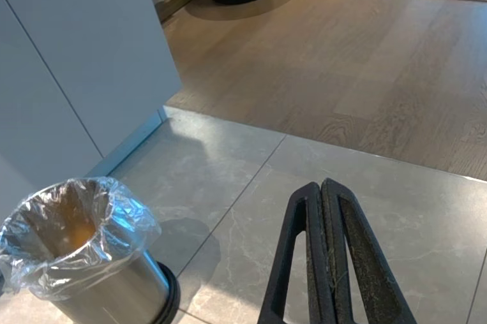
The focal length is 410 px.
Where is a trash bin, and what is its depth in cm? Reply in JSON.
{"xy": [82, 261], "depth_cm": 62.4}
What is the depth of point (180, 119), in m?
1.298
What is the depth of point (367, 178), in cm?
103.5
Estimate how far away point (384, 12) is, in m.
1.581
